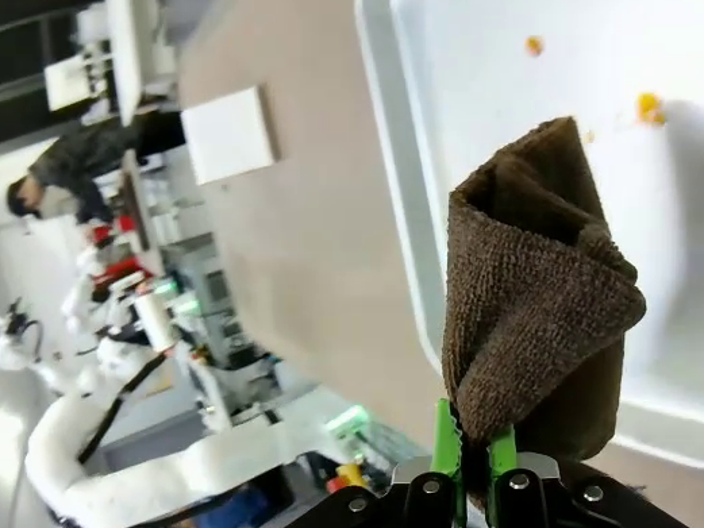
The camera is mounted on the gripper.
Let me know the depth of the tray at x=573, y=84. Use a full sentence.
The camera is separated from the tray at x=573, y=84 by 255 mm.

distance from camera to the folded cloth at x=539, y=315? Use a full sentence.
The camera is separated from the folded cloth at x=539, y=315 by 110 mm.

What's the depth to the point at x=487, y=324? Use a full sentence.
The camera sees the point at x=487, y=324 at a depth of 120 mm.

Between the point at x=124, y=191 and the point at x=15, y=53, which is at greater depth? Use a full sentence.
Of the point at x=124, y=191 and the point at x=15, y=53, the one farther from the camera is the point at x=15, y=53.

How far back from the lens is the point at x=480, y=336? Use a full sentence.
The camera is separated from the point at x=480, y=336 by 122 mm.

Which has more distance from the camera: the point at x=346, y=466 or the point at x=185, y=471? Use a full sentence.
Comparing the point at x=185, y=471 with the point at x=346, y=466, the object at greater depth is the point at x=346, y=466.

